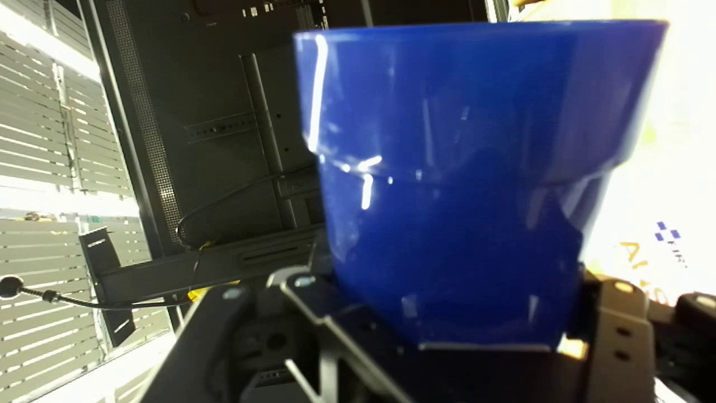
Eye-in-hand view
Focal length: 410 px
Q1. am i right that point (120, 371) is further from camera than point (145, 199)
Return a boolean.
A1. True

Q2. what depth is point (192, 67) at
A2. 34.9 inches

Q3. Point (325, 295) or point (98, 157): which one is nearer the camera?
A3. Point (325, 295)

Q4. Under 5 inches from the camera, point (353, 129)? Return a boolean.
A4. True

Q5. From the camera, how far is point (335, 155)?
A5. 3.8 inches

Q6. distance point (335, 155) and point (98, 157)
A6. 162.2 inches

Q7. Please determine how far apart point (353, 129) and point (192, 67) are.
A7. 36.0 inches

Q8. Checking: how far is point (325, 295) from point (145, 199)?
A8. 36.3 inches

